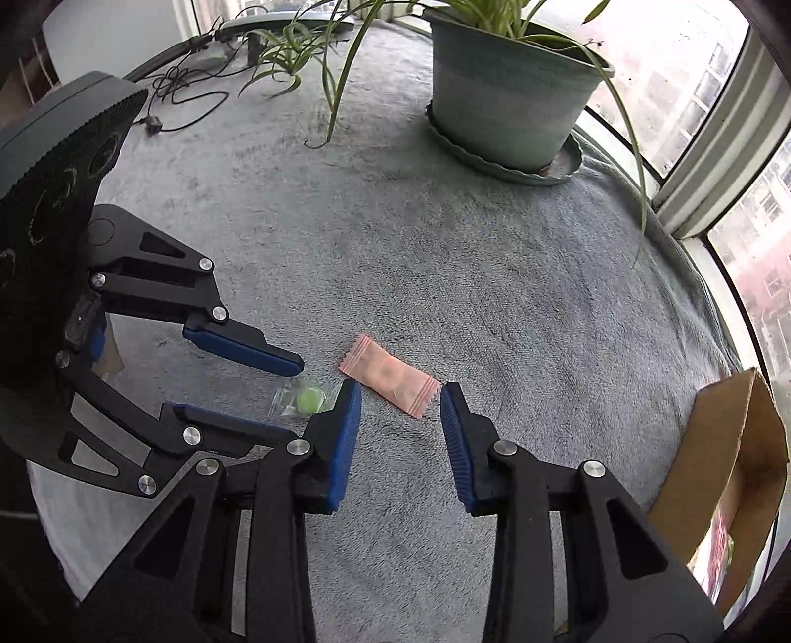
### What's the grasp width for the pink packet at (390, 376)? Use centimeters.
2.1cm

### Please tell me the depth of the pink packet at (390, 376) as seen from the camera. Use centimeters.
15.0cm

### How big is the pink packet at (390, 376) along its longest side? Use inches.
1.9in

